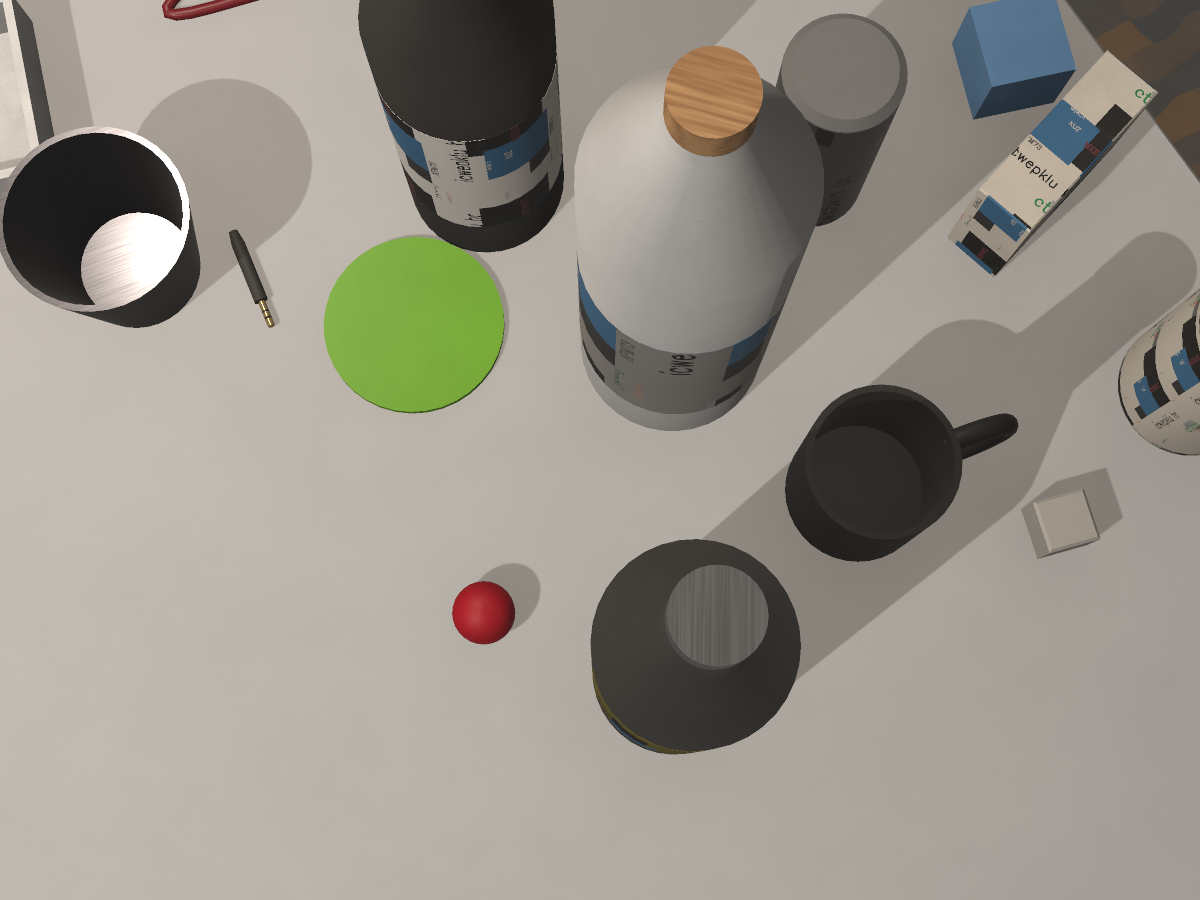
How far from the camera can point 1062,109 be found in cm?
77.1

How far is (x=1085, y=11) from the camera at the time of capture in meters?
1.85

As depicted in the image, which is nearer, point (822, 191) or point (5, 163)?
point (822, 191)

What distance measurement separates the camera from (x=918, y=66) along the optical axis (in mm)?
852

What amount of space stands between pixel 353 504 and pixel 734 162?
1.099 feet

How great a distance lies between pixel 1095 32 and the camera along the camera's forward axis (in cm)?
184.3

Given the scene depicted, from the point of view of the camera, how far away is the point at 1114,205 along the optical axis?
0.84 meters

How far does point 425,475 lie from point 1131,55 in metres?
1.29

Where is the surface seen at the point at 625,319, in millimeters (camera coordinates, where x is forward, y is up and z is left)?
(645, 49, -10)

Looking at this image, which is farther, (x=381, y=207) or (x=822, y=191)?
(x=381, y=207)

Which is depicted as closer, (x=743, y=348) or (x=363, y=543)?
(x=743, y=348)

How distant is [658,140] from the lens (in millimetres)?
546

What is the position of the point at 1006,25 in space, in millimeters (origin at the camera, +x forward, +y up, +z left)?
(812, 203, -194)

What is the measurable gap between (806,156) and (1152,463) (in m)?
0.32

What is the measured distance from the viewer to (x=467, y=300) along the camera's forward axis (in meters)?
0.82

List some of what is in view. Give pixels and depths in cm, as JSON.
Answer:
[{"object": "box", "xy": [1051, 163], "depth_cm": 76.6}, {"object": "cube", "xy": [1012, 55], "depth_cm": 80.9}]

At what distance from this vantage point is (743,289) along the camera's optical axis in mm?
588

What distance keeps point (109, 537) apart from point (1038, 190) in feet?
1.51
